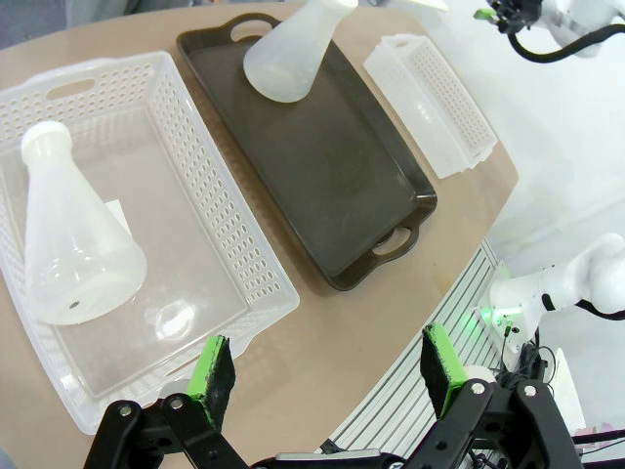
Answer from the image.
- Which is closer: point (505, 276), point (312, 122)?
- point (312, 122)
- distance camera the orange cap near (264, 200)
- I can't tell, because I don't see any orange cap.
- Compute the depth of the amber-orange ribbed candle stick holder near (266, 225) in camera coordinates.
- I don't see an amber-orange ribbed candle stick holder.
